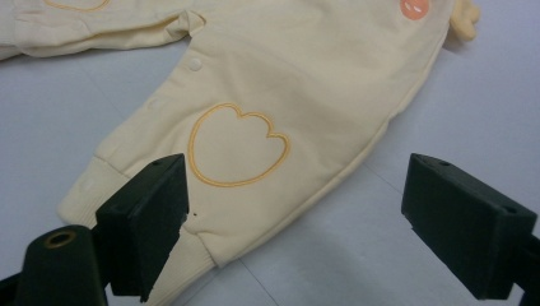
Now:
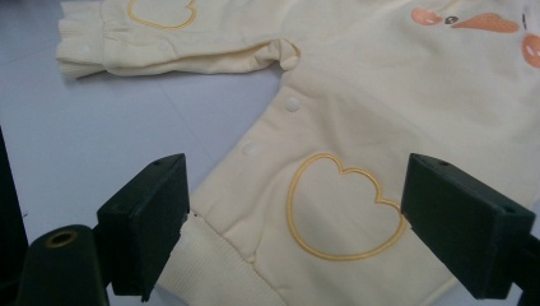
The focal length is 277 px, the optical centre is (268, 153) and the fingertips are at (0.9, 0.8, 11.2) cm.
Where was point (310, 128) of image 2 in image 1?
[211, 83]
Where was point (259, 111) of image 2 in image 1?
[167, 74]
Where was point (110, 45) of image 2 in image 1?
[21, 26]
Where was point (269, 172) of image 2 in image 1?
[171, 121]
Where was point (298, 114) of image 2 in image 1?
[201, 72]
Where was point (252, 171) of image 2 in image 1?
[155, 121]
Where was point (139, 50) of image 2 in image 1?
[52, 30]
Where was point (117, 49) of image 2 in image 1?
[29, 29]
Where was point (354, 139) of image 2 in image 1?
[251, 88]
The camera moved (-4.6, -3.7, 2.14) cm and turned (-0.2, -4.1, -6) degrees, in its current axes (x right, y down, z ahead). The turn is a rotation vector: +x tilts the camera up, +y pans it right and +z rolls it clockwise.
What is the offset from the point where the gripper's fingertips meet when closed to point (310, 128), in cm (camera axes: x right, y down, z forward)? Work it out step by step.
In image 1: (211, 83)
Lens distortion: small
Corrected for the turn = (211, 83) rotated by (0.2, 4.1, 6) degrees = (239, 78)
Parallax in x = 239 − 310 = -71 px
Pixels from centre = 239 − 268 = -29 px
Depth = (focal length × move right − pixels from centre × move ahead) ÷ parallax = (277 × (-4.6) − (-29) × 2.14) ÷ (-71) = (-1274.2 − (-62.06)) ÷ (-71) = -1212.14 ÷ (-71) = 17.1 cm
Right of the camera = (x − centre x) × depth ÷ focal length = (310 − 268) × 17.1 ÷ 277 = 2.6 cm
Down from the camera = (y − centre y) × depth ÷ focal length = (128 − 153) × 17.1 ÷ 277 = -1.5 cm
Offset = (right, down, depth) − fingertips = (2.6, -1.5, 17.1) − (0.9, 0.8, 11.2) = (1.7, -2.3, 5.9) cm
Between the fingers? no
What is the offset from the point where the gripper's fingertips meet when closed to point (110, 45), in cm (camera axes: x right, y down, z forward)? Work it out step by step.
In image 1: (21, 26)
Lens distortion: small
Corrected for the turn = (21, 26) rotated by (0.2, 4.1, 6) degrees = (68, 9)
Parallax in x = 68 − 110 = -42 px
Pixels from centre = 68 − 268 = -200 px
Depth = (focal length × move right − pixels from centre × move ahead) ÷ parallax = (277 × (-4.6) − (-200) × 2.14) ÷ (-42) = (-1274.2 − (-428)) ÷ (-42) = -846.2 ÷ (-42) = 20.1 cm
Right of the camera ≈ -11.7 cm
Down from the camera ≈ -7.9 cm
Offset = (right, down, depth) − fingertips = (-11.7, -7.9, 20.1) − (0.9, 0.8, 11.2) = (-12.6, -8.7, 8.9) cm
Between the fingers? no
